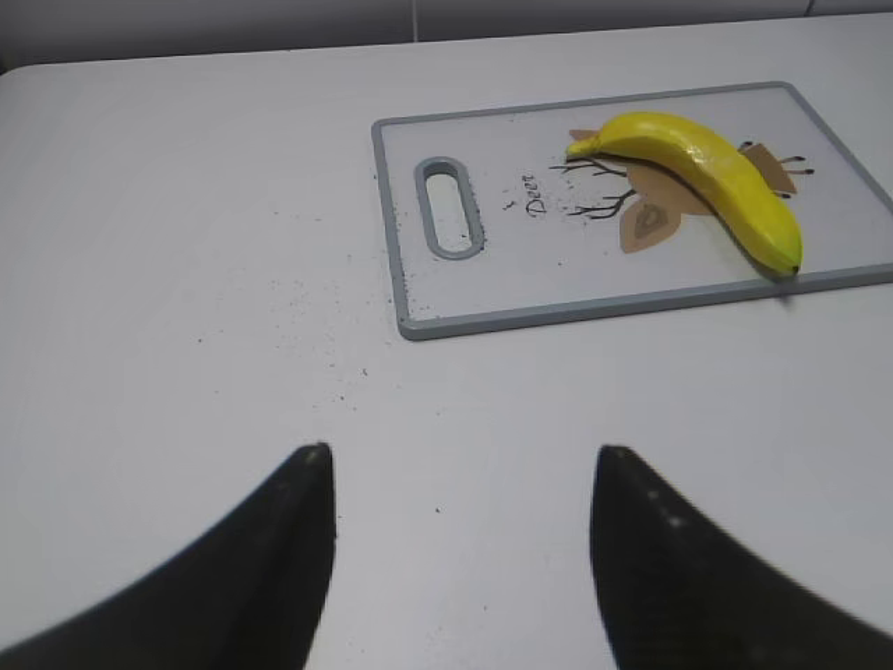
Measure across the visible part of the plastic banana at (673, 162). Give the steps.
Real span ≈ 16.2 cm
Opposite edges: (604, 124), (800, 232)
Apparent span = √((800 − 604)² + (232 − 124)²) = 224 px
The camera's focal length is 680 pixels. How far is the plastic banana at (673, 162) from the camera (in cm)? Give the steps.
Depth = focal length × real span / apparent span = 680 × 16.2 / 224 = 49.2 cm
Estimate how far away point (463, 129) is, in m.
0.557
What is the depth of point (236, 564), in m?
0.080
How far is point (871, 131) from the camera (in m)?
0.562
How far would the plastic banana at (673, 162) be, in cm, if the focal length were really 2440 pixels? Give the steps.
Depth = focal length × real span / apparent span = 2440 × 16.2 / 224 = 176.5 cm
